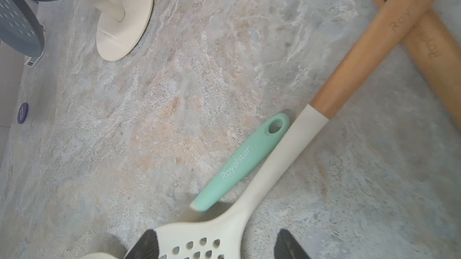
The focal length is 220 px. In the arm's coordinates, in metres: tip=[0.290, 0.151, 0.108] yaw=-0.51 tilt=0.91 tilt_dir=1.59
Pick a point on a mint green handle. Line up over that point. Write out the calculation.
Mint green handle: at (262, 140)
Going straight down, the gripper lands at: (284, 214)
Error right in the image ≈ -0.014 m
Error up in the image ≈ 0.055 m
Image right, in the arm's axes = (cos(yaw), sin(yaw)) = (cos(-0.51), sin(-0.51)) = (0.873, -0.488)
Image up, in the arm's axes = (-sin(yaw), cos(yaw)) = (0.488, 0.873)
Move = error right · image right + error up · image up = -0.014 · (0.873, -0.488) + 0.055 · (0.488, 0.873) = (0.015, 0.055) m
Target = tip + move = (0.290, 0.151) + (0.015, 0.055) = (0.305, 0.206) m
Length of the move = √(0.015² + 0.055²) = 0.057 m
Already lined up (within 0.02 m)? 0.057 ≥ 0.02, so no
